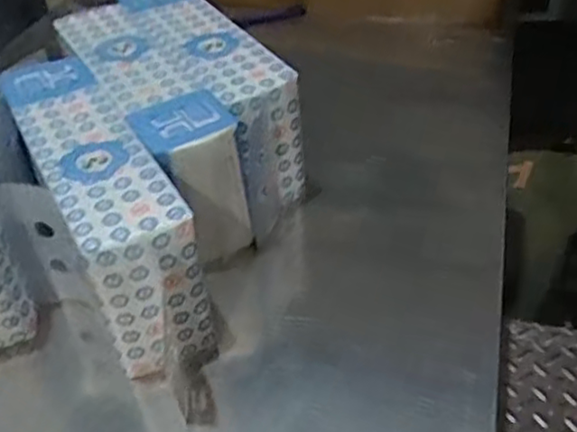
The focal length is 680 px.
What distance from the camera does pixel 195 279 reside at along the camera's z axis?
22.82 inches

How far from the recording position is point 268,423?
0.586 m

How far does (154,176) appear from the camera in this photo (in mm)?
587

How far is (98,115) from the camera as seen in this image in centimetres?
66.3

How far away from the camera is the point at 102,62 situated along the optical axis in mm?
741

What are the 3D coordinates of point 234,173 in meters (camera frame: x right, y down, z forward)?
(-0.053, -0.042, 0.669)

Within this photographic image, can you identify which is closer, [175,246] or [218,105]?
[175,246]

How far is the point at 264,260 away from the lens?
0.748 metres

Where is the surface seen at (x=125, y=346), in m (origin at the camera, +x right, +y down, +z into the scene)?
(-0.139, 0.112, 0.591)

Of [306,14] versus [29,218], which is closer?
[29,218]

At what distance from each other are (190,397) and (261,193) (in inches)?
9.15

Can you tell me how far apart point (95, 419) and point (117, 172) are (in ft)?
1.020

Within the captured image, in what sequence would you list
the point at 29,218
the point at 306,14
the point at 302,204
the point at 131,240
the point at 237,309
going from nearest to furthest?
the point at 131,240, the point at 29,218, the point at 237,309, the point at 302,204, the point at 306,14

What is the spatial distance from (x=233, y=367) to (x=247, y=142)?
0.222m

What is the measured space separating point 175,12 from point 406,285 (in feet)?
1.426

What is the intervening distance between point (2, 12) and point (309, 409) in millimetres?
1457

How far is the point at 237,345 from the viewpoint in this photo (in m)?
0.668

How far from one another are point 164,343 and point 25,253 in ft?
0.563

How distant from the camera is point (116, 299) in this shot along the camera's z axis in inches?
21.88

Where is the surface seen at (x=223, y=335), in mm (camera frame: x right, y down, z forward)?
(-62, 114, 659)

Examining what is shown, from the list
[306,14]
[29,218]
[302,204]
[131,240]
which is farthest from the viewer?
[306,14]

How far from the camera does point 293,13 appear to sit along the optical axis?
1169mm

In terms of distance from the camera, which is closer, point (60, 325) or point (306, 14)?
point (60, 325)
